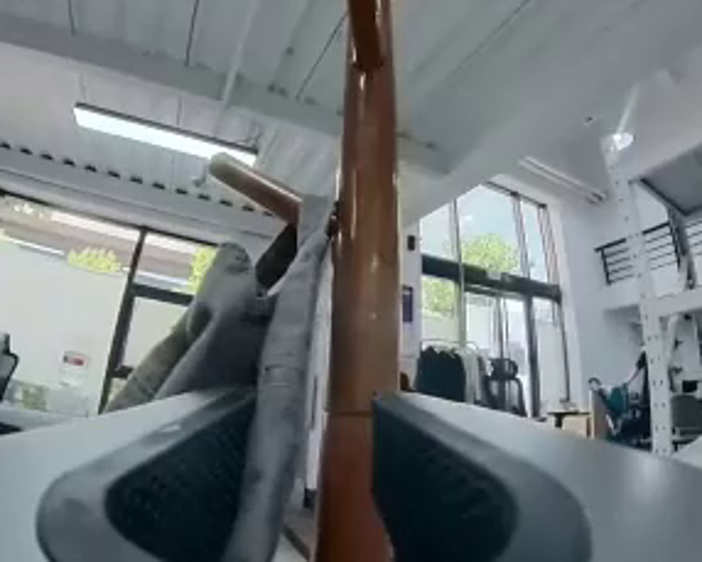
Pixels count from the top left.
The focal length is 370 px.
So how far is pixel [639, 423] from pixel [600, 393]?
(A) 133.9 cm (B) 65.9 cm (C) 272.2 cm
B
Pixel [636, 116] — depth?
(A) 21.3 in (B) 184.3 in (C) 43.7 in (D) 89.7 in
B
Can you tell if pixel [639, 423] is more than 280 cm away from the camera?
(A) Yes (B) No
A
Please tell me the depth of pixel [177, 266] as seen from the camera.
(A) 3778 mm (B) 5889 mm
A
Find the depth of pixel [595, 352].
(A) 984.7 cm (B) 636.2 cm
B
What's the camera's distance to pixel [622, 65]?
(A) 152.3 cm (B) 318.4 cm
A
